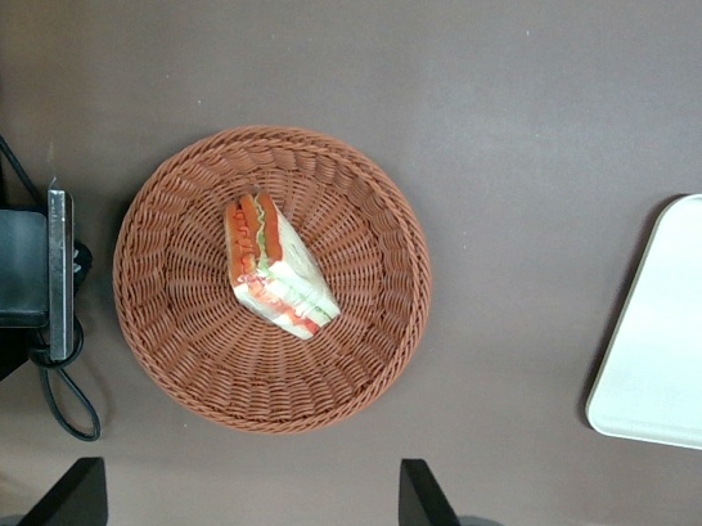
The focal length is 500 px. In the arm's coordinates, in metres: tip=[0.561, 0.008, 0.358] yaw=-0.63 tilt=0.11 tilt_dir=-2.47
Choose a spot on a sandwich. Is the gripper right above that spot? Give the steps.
Sandwich: at (278, 282)
Going straight down, the gripper lands at: (284, 293)
Error right in the image: about -0.004 m
Error up in the image: about 0.009 m
Image right, in the arm's axes = (cos(yaw), sin(yaw)) = (cos(-0.63), sin(-0.63)) = (0.808, -0.589)
Image up, in the arm's axes = (-sin(yaw), cos(yaw)) = (0.589, 0.808)
Move = error right * image right + error up * image up = -0.004 * (0.808, -0.589) + 0.009 * (0.589, 0.808) = (0.002, 0.010) m
Goal = tip + move = (0.561, 0.008) + (0.002, 0.010) = (0.563, 0.018) m
Distance to move = sqrt(0.002^2 + 0.010^2) = 0.010 m
Lined up (within 0.02 m)? 0.010 < 0.02, so yes
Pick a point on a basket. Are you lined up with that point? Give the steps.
Basket: at (223, 362)
Going straight down, the gripper lands at: (284, 293)
Error right in the image: about -0.071 m
Error up in the image: about -0.104 m
Image right, in the arm's axes = (cos(yaw), sin(yaw)) = (cos(-0.63), sin(-0.63)) = (0.808, -0.589)
Image up, in the arm's axes = (-sin(yaw), cos(yaw)) = (0.589, 0.808)
Move = error right * image right + error up * image up = -0.071 * (0.808, -0.589) + (-0.104) * (0.589, 0.808) = (-0.119, -0.042) m
Goal = tip + move = (0.561, 0.008) + (-0.119, -0.042) = (0.442, -0.034) m
Distance to move = sqrt((-0.119)^2 + (-0.042)^2) = 0.126 m
Lined up (within 0.02 m)? 0.126 >= 0.02, so no
